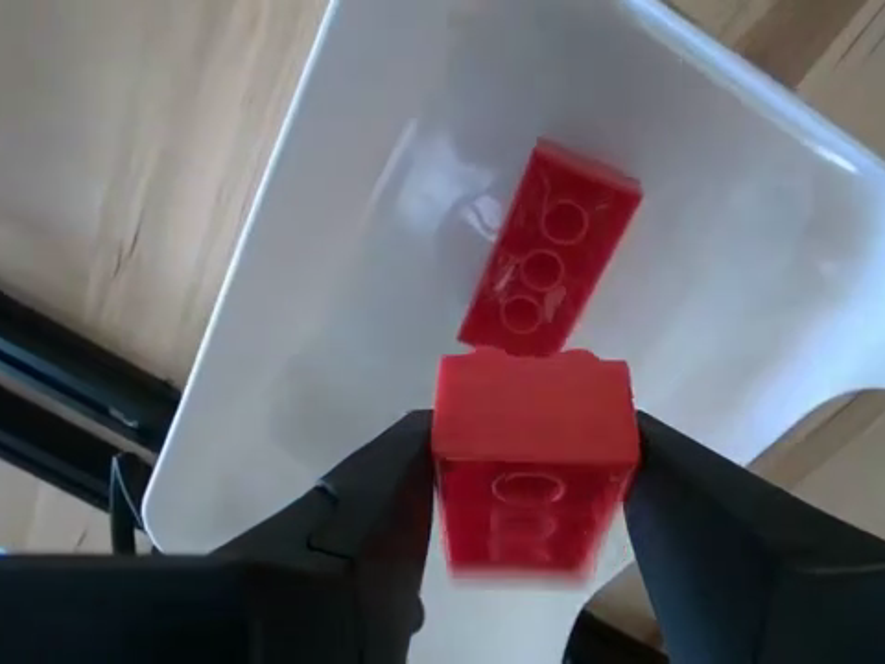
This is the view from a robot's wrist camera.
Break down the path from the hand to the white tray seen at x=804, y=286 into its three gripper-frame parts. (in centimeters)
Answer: Right 9.1 centimeters, up 0.7 centimeters, forward 8.5 centimeters
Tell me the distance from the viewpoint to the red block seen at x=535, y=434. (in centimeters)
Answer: 9.3 centimeters
